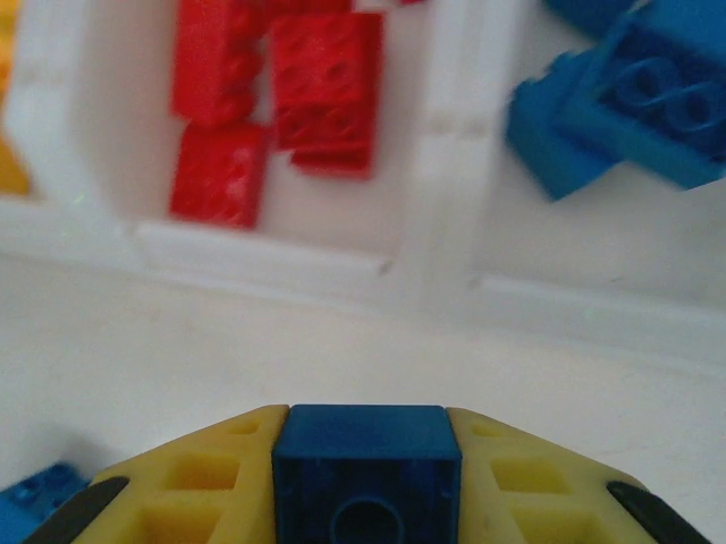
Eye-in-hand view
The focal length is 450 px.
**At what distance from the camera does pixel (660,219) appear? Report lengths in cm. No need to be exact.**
18 cm

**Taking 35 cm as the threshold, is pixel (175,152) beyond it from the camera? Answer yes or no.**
no

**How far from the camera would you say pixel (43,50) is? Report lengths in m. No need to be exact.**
0.13 m

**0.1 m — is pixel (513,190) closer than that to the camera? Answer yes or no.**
no

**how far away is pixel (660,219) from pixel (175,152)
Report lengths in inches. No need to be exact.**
8 in

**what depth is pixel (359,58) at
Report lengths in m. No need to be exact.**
0.15 m

